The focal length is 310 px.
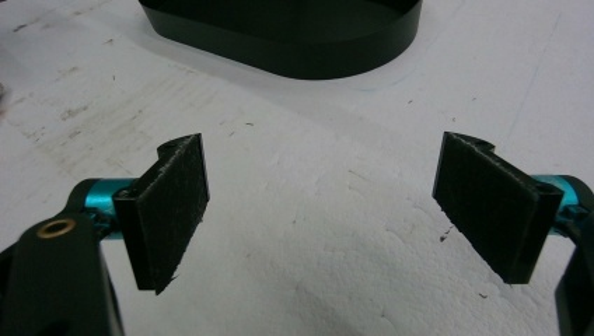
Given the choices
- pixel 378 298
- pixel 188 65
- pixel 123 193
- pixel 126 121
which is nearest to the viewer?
pixel 123 193

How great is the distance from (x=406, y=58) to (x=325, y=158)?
0.113m

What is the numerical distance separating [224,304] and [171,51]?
245mm

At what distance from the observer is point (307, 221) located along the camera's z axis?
15.3 centimetres

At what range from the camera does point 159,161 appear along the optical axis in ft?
0.282

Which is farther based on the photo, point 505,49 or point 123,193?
point 505,49

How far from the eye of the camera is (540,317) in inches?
4.47

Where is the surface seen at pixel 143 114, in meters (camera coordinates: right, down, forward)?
(-0.116, -0.041, 0.230)

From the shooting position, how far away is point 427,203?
0.491 ft

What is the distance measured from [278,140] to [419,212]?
0.092m

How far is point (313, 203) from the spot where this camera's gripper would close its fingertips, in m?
0.048

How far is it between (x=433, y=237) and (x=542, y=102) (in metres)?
0.118

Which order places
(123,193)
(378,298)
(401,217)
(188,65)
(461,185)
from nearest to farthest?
1. (123,193)
2. (461,185)
3. (378,298)
4. (401,217)
5. (188,65)

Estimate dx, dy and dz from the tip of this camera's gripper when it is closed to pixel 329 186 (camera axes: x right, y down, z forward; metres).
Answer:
(0.009, 0.004, 0.052)

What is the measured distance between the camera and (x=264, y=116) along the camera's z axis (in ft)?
0.683

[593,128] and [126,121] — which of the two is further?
[126,121]

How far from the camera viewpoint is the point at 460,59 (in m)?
0.218

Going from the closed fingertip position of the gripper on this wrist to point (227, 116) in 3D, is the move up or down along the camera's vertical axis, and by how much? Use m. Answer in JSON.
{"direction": "up", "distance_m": 0.042}

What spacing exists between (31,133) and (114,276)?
167mm

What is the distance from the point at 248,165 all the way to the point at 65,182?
123 millimetres

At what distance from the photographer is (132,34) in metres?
0.325

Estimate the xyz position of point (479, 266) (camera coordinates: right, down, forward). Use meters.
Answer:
(0.077, 0.042, 0.128)

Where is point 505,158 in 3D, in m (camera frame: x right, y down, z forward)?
(0.110, -0.005, 0.159)

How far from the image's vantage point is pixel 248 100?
0.730ft

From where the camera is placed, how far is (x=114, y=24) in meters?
0.348

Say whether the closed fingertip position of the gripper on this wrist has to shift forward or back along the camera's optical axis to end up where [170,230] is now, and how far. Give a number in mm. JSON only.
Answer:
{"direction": "back", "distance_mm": 31}

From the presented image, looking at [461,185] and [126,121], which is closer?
[461,185]
